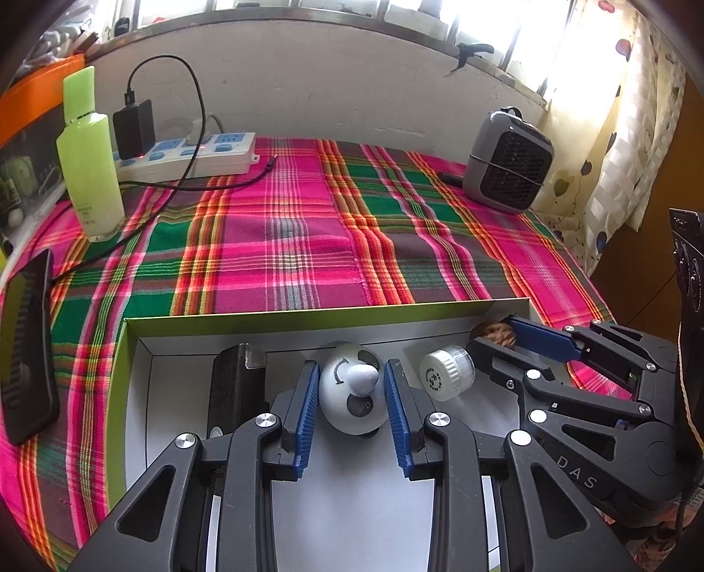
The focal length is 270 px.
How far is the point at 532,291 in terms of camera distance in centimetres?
22.4

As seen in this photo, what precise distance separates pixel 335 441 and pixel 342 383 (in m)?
0.033

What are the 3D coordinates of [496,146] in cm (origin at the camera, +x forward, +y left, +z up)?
(25.1, -17.1, 18.1)

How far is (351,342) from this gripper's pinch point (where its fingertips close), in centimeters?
1.9

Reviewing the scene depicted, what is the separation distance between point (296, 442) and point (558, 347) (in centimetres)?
15.0

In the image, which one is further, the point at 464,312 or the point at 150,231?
the point at 150,231

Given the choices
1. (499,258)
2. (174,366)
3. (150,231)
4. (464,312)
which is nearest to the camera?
(174,366)

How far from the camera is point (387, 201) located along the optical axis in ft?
0.863

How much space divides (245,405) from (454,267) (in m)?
0.190

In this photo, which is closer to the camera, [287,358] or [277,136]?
[287,358]

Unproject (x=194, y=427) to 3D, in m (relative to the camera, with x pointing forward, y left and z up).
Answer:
(0.104, 0.076, -0.061)

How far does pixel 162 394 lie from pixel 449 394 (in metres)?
0.148

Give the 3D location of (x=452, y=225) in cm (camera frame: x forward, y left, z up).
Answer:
(26.3, -10.5, 7.7)

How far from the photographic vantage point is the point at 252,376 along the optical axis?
10.5 cm

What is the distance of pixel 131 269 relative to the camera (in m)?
0.149

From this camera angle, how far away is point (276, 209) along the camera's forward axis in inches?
8.60

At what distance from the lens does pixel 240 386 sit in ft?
0.323

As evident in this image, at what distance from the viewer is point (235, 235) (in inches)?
7.35

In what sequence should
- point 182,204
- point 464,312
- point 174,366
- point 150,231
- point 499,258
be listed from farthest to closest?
point 499,258
point 182,204
point 150,231
point 464,312
point 174,366

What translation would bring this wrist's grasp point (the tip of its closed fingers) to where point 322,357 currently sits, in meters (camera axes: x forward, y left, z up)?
(0.012, 0.016, 0.003)

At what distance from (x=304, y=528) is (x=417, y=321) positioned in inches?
4.75

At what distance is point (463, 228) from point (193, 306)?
0.260 m

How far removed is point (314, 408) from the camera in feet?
0.318

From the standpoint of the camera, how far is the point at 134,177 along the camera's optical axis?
0.203 m

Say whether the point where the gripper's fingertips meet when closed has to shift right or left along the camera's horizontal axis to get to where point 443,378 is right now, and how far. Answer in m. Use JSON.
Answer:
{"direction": "right", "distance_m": 0.046}

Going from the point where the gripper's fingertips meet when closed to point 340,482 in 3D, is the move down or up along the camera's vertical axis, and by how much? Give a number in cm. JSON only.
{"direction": "down", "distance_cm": 5.0}

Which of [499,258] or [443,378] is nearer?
[443,378]
